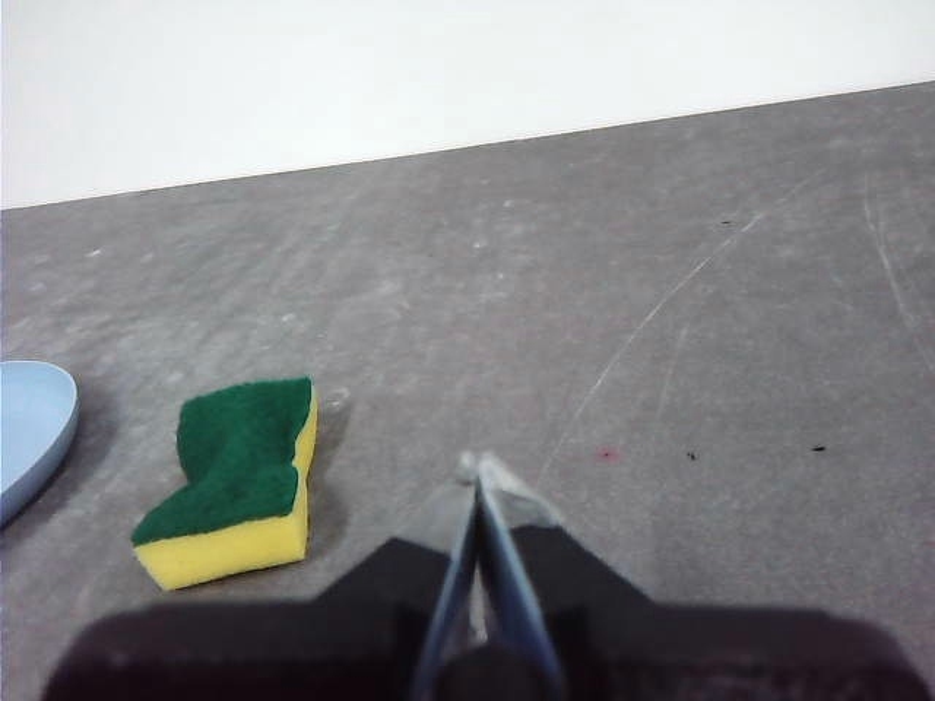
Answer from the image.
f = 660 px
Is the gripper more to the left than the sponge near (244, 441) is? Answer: No
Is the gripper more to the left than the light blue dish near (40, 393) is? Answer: No
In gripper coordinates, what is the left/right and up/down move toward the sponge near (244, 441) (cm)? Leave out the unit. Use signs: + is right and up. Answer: [-10.8, -7.8]
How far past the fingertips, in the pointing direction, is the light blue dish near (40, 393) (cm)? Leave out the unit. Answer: 25.2
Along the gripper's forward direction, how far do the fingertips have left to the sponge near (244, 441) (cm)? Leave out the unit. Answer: 15.3
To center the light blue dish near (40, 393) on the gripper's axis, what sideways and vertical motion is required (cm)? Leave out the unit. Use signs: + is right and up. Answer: [-26.7, -9.9]
